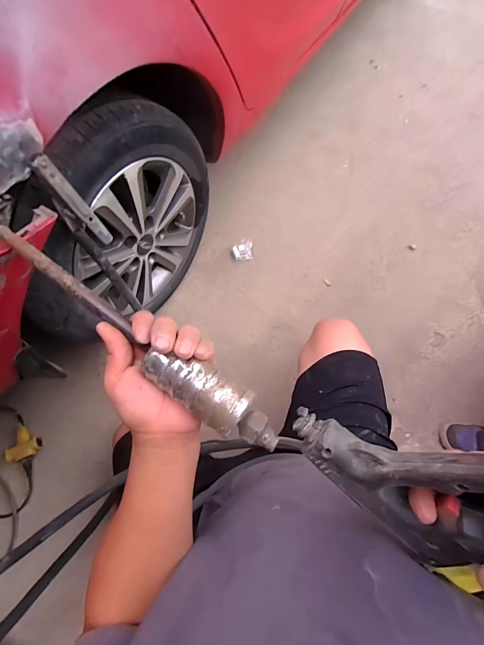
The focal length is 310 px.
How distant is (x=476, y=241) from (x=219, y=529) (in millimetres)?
1219

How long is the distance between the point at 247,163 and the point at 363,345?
83.9cm

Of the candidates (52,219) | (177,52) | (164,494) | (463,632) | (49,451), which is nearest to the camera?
(463,632)

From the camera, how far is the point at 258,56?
3.320ft

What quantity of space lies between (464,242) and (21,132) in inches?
49.23

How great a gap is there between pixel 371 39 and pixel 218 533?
1.939 m

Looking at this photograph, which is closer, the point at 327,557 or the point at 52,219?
the point at 327,557

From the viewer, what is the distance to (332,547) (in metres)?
0.274

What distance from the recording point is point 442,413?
0.891 meters

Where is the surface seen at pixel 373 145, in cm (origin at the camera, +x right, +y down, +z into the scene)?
(53.9, -72.2, 125.2)

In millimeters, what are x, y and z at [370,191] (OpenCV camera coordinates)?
(494, -505, 1182)

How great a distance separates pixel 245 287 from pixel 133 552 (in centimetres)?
82.2

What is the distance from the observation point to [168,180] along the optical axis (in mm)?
724

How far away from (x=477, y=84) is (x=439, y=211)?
70.4cm

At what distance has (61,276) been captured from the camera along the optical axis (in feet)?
1.035

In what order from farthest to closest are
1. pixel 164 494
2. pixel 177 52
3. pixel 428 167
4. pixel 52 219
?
pixel 428 167 → pixel 177 52 → pixel 52 219 → pixel 164 494

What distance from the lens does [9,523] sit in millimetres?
805

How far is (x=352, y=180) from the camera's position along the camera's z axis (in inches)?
47.15

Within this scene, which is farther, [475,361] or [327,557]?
[475,361]

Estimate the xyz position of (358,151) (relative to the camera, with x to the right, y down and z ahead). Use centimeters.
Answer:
(45.7, -67.1, 120.5)

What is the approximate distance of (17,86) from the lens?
34.4 cm

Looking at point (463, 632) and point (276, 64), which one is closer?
point (463, 632)

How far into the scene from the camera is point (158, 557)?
0.287m
